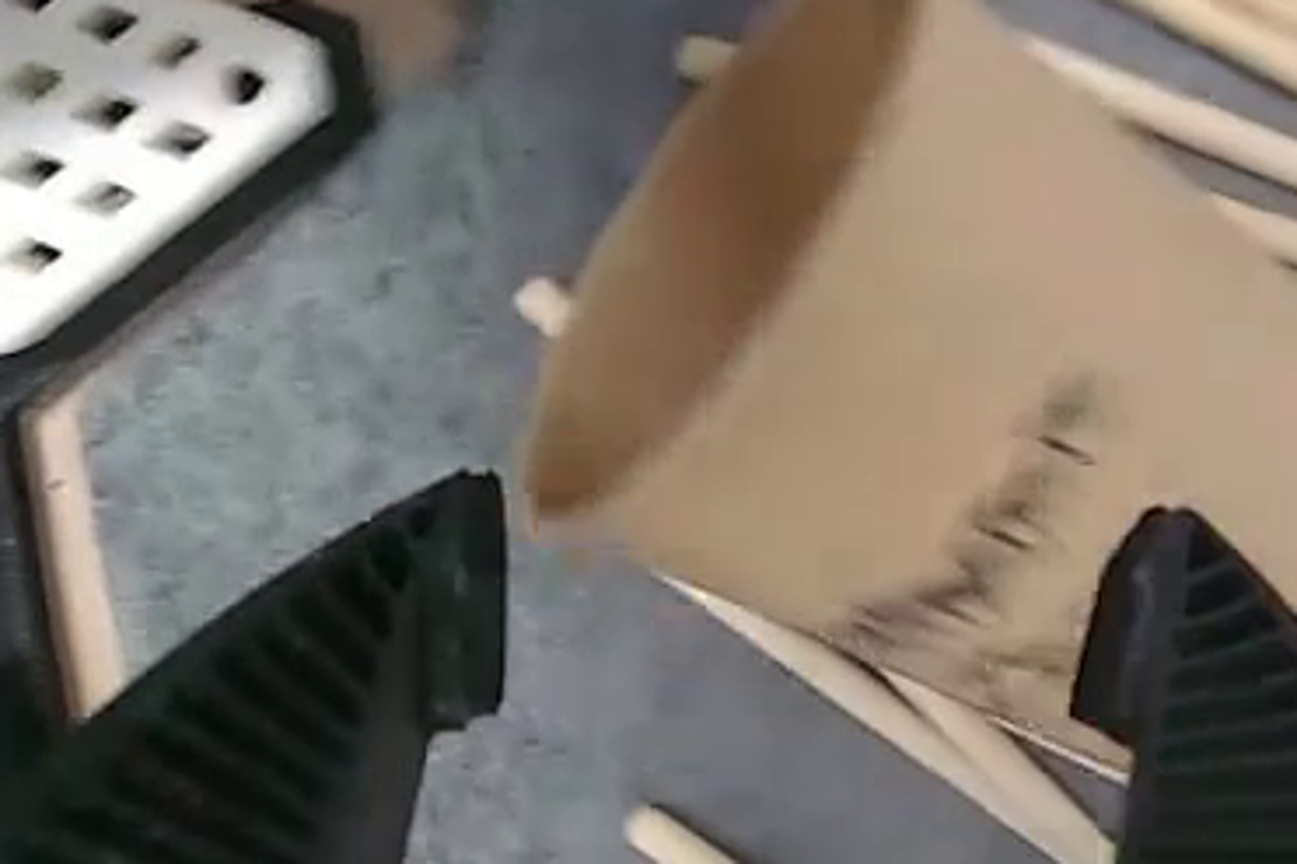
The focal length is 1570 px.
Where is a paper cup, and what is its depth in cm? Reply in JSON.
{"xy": [1015, 379], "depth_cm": 14.0}
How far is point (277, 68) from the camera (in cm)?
18.6
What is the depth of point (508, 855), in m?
0.208
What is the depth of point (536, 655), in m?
0.206
